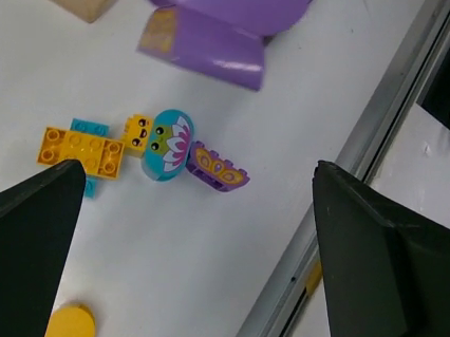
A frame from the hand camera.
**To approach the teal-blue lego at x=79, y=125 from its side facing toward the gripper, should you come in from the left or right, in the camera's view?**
Right

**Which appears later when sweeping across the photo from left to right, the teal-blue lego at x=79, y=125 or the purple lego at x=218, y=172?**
The purple lego

